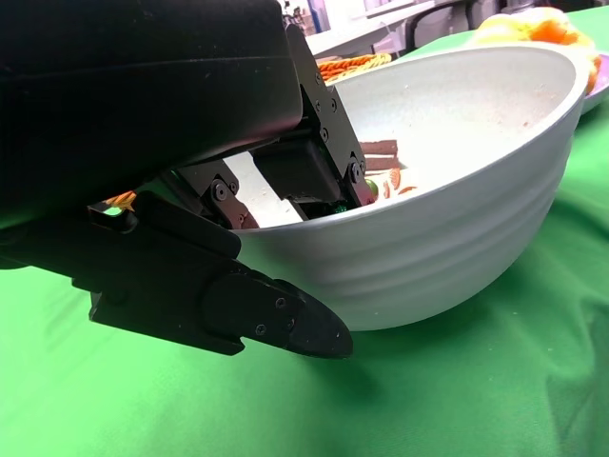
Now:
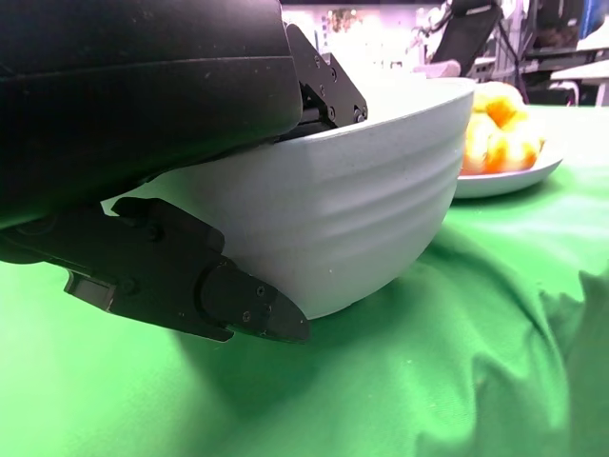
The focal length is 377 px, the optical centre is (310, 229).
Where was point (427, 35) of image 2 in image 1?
out of view
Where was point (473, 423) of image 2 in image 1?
[594, 358]
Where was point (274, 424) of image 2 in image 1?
[409, 385]
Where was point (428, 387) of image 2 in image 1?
[542, 332]
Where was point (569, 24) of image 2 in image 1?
out of view
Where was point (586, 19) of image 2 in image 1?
out of view
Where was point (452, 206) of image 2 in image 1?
hidden
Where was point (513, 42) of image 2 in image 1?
out of view
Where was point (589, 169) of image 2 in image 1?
out of view
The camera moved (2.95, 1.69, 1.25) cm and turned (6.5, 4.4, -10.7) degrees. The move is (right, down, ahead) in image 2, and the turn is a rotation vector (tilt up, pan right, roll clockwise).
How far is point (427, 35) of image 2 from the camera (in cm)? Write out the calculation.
Match in image 1: out of view, so can't triangulate
Estimated depth: about 218.1 cm
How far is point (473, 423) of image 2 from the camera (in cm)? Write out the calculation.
Match in image 1: (594, 358)
Lens distortion: small
With the camera's turn undone = (594, 358) rotated by (-6.5, -4.4, 10.7) degrees = (532, 449)
Shift in x = 532 - 473 = 59 px
Pixels from centre = 532 - 310 = 222 px
Depth = (focal length * move right - pixels from centre * move ahead) / shift = (377 * 2.95 - 222 * 1.25) / 59 = (1112.15 - 277.5) / 59 = 834.65 / 59 = 14.1 cm
